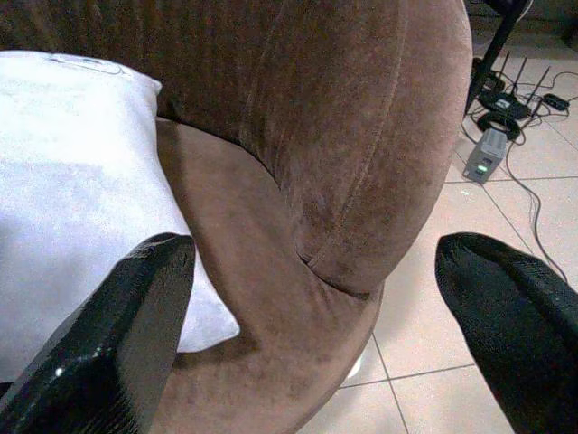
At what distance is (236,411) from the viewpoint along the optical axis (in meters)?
0.347

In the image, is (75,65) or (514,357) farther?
(75,65)

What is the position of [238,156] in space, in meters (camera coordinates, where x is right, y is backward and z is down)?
(-0.077, -0.593, -0.090)

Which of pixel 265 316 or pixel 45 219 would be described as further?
pixel 265 316

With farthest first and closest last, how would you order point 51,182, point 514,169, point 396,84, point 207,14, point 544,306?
point 514,169 → point 207,14 → point 396,84 → point 51,182 → point 544,306

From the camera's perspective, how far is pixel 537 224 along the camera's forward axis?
107.4 cm

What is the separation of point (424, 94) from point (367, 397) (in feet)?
2.054

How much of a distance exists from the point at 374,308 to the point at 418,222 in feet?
0.575

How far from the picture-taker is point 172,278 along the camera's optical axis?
3.29 inches

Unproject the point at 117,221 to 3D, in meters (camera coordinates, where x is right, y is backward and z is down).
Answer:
(-0.130, -0.283, 0.007)

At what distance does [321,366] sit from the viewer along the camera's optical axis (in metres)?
0.396

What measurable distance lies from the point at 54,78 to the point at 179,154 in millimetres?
210

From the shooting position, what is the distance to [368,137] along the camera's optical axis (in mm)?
340

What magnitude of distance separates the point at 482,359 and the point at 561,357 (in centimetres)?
2.3

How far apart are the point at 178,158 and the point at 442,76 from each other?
380 mm

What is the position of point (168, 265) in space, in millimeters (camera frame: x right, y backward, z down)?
(-26, -81, 12)

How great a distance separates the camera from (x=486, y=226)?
41.49 inches

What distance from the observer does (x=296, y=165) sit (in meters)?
0.445

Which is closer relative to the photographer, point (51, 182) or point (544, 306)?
point (544, 306)

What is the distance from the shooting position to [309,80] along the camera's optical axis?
1.376ft

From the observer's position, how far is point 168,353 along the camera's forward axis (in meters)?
0.083

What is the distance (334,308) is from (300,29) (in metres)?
0.338

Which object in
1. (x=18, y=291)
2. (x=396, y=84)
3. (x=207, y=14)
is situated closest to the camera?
(x=18, y=291)
